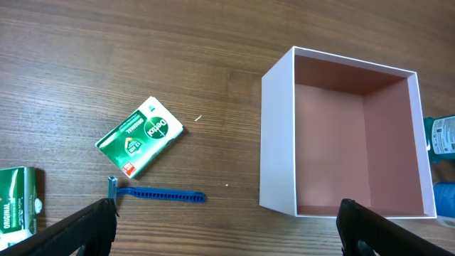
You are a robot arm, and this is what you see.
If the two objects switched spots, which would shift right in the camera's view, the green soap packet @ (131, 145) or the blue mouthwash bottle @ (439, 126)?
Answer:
the green soap packet
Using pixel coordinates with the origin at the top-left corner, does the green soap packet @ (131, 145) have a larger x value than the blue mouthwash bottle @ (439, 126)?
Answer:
no
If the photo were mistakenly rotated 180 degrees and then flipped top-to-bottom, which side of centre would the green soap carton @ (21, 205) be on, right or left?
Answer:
right
